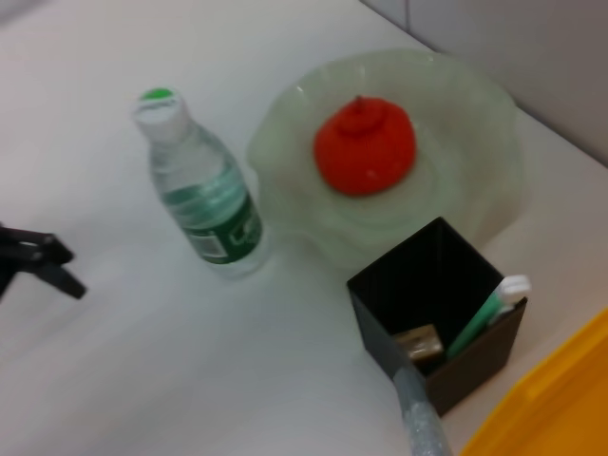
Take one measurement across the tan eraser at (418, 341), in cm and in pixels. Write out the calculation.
Actual size ≈ 2.3 cm
Opposite edges: (414, 329), (425, 360)
Size in pixels = sqrt((425 - 414)^2 + (360 - 329)^2) = 33 px
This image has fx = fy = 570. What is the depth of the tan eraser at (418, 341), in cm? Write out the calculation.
Depth = focal length * actual size / size in pixels = 570 * 2.3 / 33 = 39.7 cm
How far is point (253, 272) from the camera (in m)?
0.479
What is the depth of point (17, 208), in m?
0.569
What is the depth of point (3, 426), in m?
0.444
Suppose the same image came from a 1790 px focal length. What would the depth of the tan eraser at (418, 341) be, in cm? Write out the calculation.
Depth = focal length * actual size / size in pixels = 1790 * 2.3 / 33 = 124.8 cm
